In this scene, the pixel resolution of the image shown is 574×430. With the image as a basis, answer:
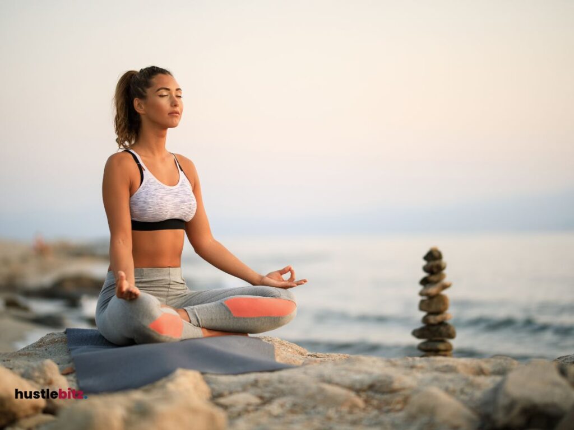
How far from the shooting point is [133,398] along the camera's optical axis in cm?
227

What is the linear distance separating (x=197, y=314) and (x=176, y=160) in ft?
4.05

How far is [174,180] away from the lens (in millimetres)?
4219

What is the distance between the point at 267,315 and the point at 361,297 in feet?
46.6

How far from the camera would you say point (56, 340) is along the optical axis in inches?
171

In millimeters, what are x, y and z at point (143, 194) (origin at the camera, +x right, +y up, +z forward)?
(-963, 138, 3941)

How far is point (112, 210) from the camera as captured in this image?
3818 mm

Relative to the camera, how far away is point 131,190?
3.96 m

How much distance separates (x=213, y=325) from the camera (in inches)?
150

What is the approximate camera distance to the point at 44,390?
293cm

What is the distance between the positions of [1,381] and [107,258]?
104 feet

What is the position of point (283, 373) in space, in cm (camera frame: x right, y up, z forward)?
(-2, -82, 301)

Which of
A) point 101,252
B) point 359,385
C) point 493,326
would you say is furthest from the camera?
point 101,252

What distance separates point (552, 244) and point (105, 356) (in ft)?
100.0

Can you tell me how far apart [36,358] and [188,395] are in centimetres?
173

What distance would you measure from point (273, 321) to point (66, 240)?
4231cm

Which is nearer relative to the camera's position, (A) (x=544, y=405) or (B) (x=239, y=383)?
(A) (x=544, y=405)

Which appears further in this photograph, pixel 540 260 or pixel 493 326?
pixel 540 260

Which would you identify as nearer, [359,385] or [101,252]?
[359,385]

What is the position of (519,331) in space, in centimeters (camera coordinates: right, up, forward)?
(483, -243, 1219)

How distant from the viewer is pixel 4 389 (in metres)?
2.62

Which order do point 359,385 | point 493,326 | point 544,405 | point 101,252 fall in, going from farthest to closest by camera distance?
1. point 101,252
2. point 493,326
3. point 359,385
4. point 544,405

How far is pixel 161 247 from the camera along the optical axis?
4.02 meters
